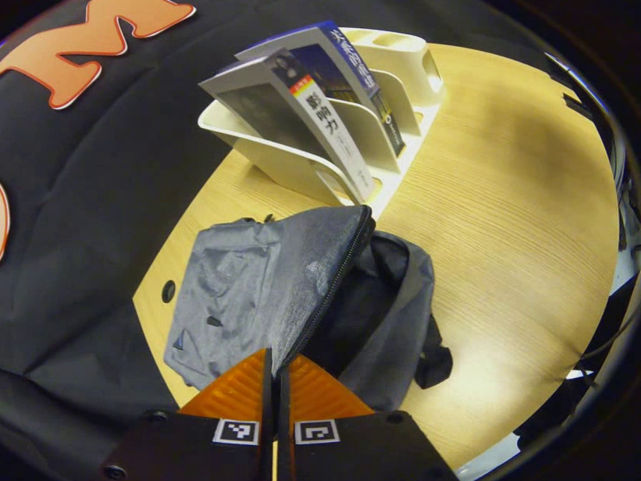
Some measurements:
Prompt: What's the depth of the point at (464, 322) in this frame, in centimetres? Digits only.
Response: 24.2

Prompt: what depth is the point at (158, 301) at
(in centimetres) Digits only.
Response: 48.8

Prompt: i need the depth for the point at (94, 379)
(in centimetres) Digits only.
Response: 40.6

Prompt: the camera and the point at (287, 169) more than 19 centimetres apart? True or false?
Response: True.

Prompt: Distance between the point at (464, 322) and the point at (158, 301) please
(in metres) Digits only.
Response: 0.611

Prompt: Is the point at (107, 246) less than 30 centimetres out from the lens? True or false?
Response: False.

